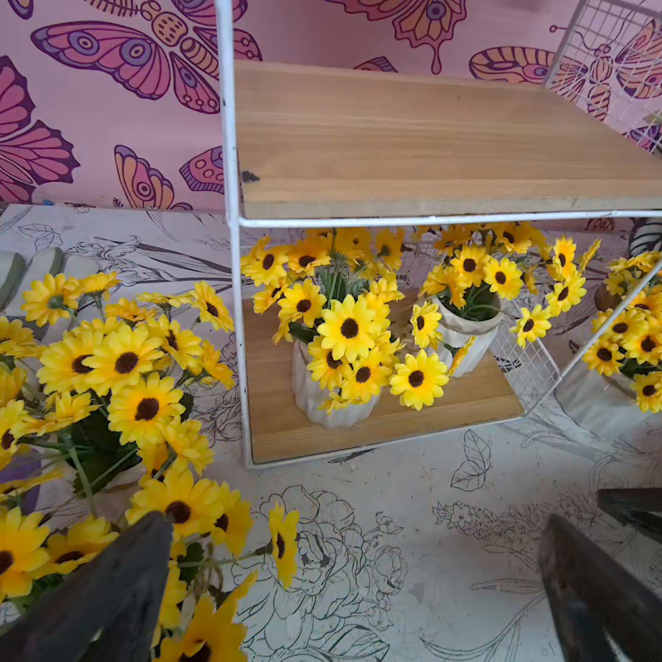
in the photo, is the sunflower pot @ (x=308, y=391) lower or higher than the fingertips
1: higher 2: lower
1
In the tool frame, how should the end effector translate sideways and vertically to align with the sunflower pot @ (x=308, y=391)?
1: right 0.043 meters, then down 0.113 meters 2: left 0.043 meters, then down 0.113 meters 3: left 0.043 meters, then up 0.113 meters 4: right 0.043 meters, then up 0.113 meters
2
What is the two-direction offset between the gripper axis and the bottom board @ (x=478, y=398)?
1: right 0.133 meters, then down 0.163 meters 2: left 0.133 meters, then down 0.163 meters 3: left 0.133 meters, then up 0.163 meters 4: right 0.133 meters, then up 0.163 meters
1
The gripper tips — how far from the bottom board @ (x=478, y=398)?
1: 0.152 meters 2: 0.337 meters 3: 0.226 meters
2
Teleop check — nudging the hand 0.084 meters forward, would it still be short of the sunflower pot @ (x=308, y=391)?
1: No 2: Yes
2
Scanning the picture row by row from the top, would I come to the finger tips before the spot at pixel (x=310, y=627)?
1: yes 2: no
1
